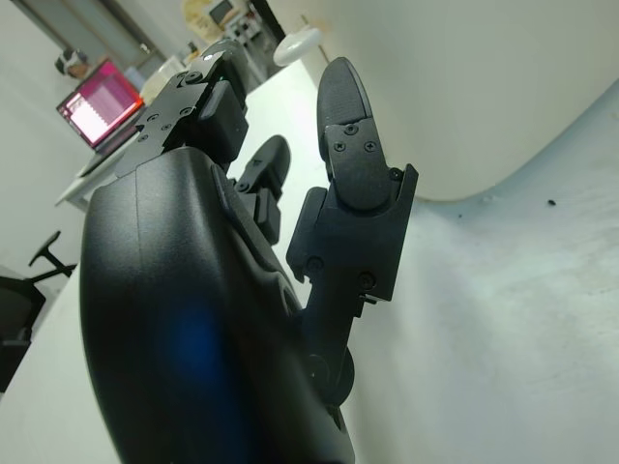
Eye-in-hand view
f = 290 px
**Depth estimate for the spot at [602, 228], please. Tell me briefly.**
The range from the camera to the spot at [602, 228] is 11.9 centimetres.

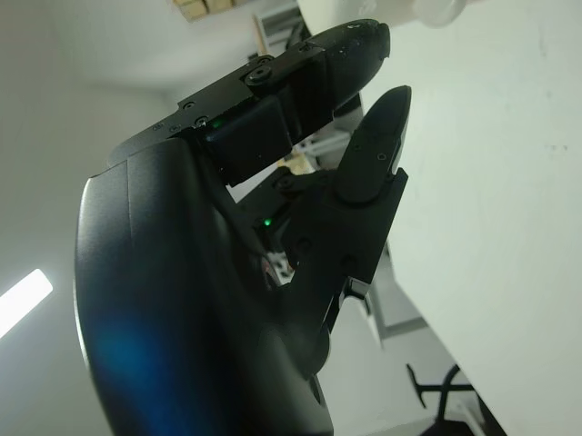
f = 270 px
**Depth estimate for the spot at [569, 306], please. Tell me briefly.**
The range from the camera to the spot at [569, 306] is 20.9 centimetres.

